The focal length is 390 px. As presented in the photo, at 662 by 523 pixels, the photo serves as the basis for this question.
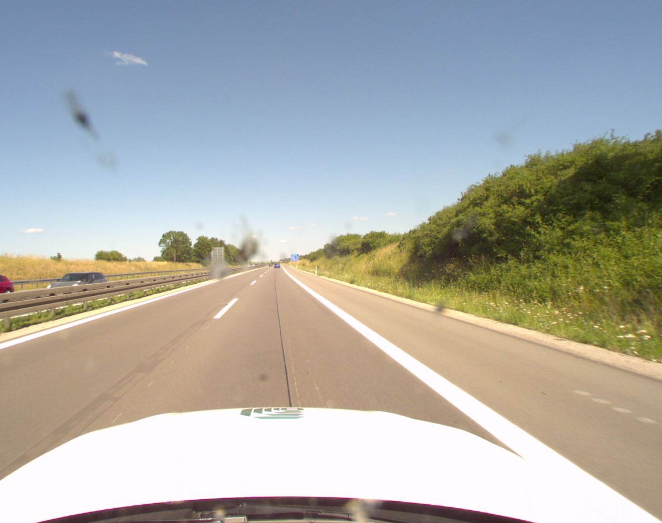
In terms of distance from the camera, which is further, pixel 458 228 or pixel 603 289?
pixel 458 228

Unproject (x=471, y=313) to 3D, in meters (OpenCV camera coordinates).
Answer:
(4.10, 1.55, 12.70)

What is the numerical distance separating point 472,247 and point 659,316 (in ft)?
31.3

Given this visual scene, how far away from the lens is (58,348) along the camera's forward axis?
648 centimetres

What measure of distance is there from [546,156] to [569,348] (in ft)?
51.7

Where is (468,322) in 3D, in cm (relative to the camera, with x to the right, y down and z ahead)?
(326, 150, 1036)

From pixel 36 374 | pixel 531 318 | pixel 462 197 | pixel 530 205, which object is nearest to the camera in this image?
pixel 36 374

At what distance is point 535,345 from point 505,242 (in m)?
9.73

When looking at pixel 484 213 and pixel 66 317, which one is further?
pixel 484 213

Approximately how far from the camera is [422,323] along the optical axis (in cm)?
1017

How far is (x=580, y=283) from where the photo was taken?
39.8ft

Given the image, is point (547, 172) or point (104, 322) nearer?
point (104, 322)

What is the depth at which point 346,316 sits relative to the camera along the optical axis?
36.6ft

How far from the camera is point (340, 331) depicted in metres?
8.80

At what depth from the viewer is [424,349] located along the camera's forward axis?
278 inches

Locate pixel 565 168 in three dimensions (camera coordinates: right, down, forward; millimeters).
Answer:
(9035, -3636, 17245)

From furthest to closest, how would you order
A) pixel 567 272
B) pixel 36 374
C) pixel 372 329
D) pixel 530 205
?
pixel 530 205 → pixel 567 272 → pixel 372 329 → pixel 36 374

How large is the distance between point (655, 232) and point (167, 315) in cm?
1357

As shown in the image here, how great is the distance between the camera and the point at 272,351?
6.66 m

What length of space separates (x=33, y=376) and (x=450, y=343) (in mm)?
6916

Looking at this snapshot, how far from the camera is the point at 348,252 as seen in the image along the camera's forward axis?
6166 centimetres

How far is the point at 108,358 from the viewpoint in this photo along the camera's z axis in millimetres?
5827

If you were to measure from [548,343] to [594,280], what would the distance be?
483 cm
